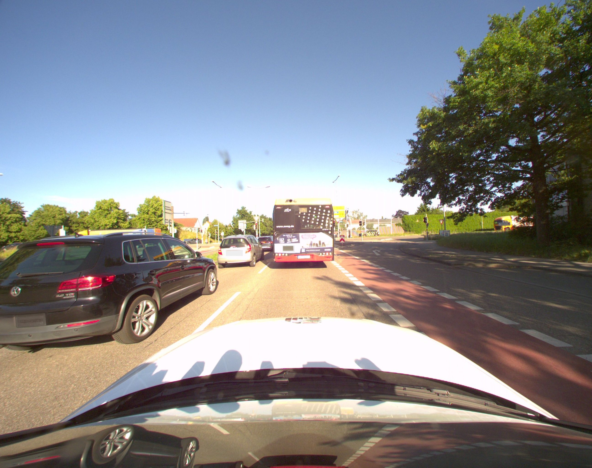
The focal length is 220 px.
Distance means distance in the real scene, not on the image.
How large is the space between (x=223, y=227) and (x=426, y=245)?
6263cm

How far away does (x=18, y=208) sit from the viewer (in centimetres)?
5997

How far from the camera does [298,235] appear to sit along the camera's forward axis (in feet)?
30.6

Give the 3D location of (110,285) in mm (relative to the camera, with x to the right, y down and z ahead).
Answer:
(-2486, 680, 2907)

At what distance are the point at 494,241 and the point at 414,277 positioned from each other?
978cm

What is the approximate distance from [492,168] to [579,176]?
276 inches

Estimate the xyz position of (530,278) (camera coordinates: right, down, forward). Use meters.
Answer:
(7.17, 1.40, 6.89)

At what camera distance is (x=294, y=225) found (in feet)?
30.1

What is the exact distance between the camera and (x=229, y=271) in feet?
31.3

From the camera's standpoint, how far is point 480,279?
7184 millimetres

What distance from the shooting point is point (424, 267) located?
31.6 feet

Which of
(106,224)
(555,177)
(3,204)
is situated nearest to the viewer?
(555,177)

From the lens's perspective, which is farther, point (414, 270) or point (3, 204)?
point (3, 204)

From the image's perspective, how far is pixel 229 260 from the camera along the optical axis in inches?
411

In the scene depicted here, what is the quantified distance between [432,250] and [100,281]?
56.1 ft

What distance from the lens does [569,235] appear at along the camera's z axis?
11.3 m

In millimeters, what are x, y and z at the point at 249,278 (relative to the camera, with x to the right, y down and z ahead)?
(-1808, 1595, 7873)

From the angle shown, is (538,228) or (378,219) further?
(378,219)

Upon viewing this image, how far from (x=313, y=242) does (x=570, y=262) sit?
9.64 metres

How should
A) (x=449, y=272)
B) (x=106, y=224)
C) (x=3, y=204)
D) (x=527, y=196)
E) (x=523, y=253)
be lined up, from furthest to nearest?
1. (x=3, y=204)
2. (x=106, y=224)
3. (x=527, y=196)
4. (x=523, y=253)
5. (x=449, y=272)

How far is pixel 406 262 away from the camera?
1121 cm

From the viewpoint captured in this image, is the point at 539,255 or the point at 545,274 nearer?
the point at 545,274

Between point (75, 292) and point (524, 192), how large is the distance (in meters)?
23.2
